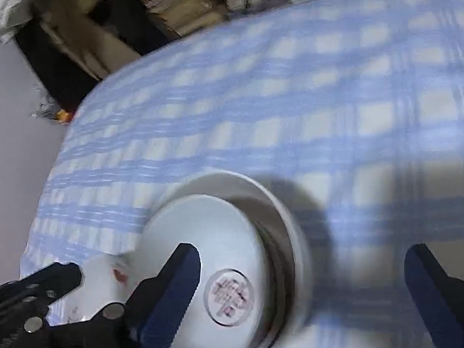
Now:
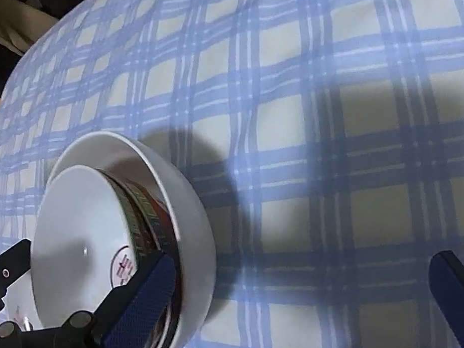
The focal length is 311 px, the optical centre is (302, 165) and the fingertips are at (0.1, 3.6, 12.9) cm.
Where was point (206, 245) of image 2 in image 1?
[308, 278]
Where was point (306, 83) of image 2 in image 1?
[396, 154]
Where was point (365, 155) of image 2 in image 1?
[439, 215]
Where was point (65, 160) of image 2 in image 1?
[184, 188]
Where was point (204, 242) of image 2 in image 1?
[307, 276]
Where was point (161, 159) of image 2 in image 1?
[280, 202]
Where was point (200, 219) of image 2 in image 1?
[310, 254]
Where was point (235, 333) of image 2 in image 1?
out of view
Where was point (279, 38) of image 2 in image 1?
[375, 114]
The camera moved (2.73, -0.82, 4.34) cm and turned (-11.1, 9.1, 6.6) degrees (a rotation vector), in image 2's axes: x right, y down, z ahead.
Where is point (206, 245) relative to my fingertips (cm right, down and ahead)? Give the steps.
Same point in image 1: (308, 278)
Lens distortion: too large to triangulate
Estimated depth ≈ 14.4 cm
Right of the camera ≈ -4.7 cm
Down from the camera ≈ 4.0 cm
From the fingertips = (right, down, depth) − fingertips = (-4.7, 4.0, 14.4) − (0.1, 3.6, 12.9) = (-4.8, 0.4, 1.5) cm
Would the fingertips close on that exact spot? maybe
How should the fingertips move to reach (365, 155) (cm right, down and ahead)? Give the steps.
Same point in image 1: (439, 215)
Lens distortion: too large to triangulate
Estimated depth ≈ 15.5 cm
Right of the camera = (x − centre x) × depth ÷ focal length = (365 − 302) × 15.5 ÷ 311 = 3.1 cm
Down from the camera = (y − centre y) × depth ÷ focal length = (155 − 165) × 15.5 ÷ 311 = -0.5 cm
From the fingertips = (right, down, depth) − fingertips = (3.1, -0.5, 15.5) − (0.1, 3.6, 12.9) = (3.0, -4.1, 2.6) cm
Would the fingertips close on that exact spot? no
